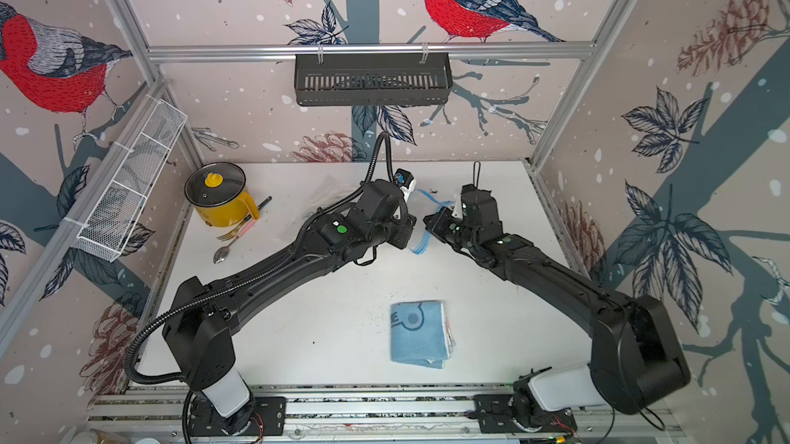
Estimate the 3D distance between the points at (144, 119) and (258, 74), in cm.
32.6
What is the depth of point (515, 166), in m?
1.22
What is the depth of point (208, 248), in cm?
102.7
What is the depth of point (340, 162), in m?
1.27
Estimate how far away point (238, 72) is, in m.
1.01
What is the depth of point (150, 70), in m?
0.96
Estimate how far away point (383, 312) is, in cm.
89.6
